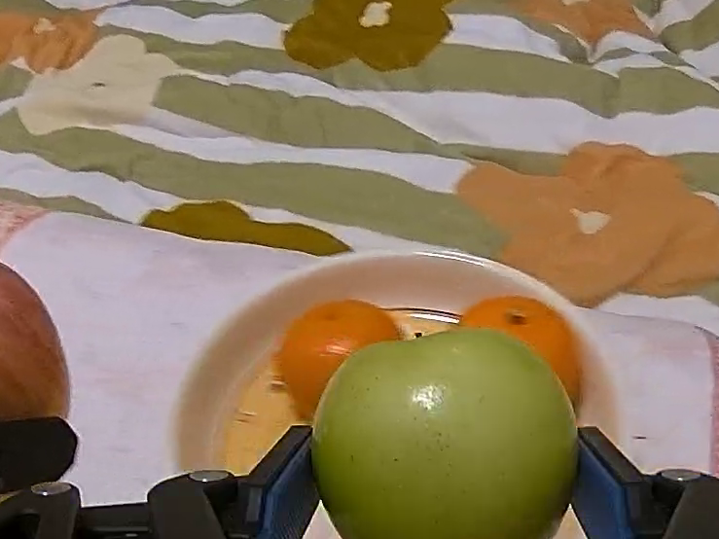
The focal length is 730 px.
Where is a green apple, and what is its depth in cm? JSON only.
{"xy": [447, 442], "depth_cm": 11.5}
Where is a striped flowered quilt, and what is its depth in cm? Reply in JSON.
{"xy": [690, 147], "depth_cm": 76.5}
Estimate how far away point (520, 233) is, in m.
0.703
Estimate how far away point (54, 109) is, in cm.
90.1
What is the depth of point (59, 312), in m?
0.387
